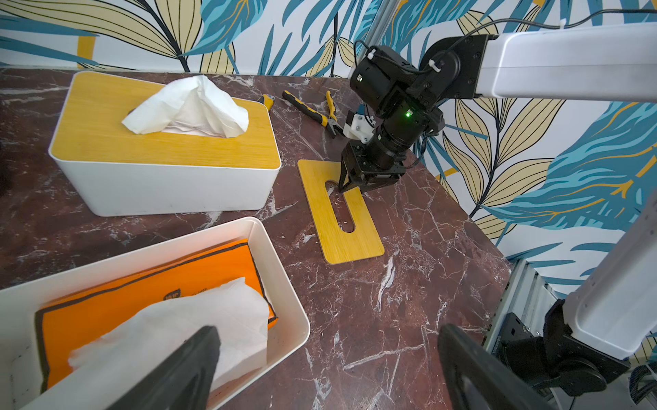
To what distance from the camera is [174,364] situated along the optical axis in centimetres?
7.1

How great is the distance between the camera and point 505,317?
460 mm

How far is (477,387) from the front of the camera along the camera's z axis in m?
0.072

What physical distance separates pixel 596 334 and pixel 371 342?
0.271 m

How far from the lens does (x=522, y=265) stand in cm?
59.3

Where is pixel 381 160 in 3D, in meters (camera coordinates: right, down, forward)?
(0.086, -0.066, 0.369)

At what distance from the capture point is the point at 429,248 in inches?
18.99

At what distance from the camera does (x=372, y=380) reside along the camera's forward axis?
300mm

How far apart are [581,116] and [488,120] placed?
0.163 m

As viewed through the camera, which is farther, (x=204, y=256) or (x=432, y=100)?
(x=432, y=100)

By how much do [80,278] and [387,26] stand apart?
0.849 meters

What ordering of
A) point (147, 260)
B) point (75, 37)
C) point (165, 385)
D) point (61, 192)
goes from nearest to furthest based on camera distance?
point (165, 385), point (147, 260), point (61, 192), point (75, 37)

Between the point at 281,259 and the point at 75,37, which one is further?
the point at 75,37

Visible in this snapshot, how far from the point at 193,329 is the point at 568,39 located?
1.294 ft

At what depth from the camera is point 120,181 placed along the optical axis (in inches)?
9.27

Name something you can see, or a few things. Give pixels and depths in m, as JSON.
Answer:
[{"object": "orange tissue paper", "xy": [142, 291], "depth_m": 0.189}, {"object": "open tissue box", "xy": [284, 281], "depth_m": 0.227}]

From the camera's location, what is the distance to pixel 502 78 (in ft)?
0.782

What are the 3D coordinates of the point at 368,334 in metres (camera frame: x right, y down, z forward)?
(0.058, 0.175, 0.330)
